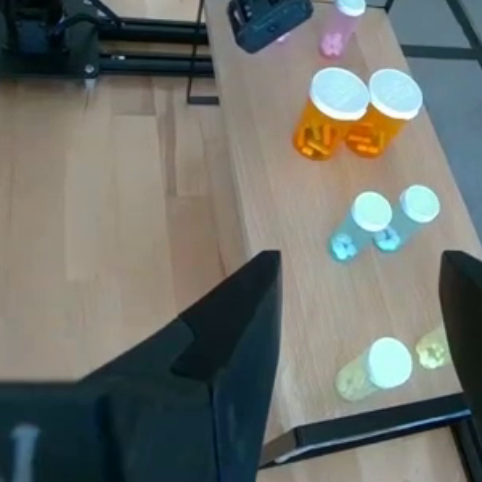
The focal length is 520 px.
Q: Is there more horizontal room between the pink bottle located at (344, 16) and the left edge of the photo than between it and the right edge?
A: yes
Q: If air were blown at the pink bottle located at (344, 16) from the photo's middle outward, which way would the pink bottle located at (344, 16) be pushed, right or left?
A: right
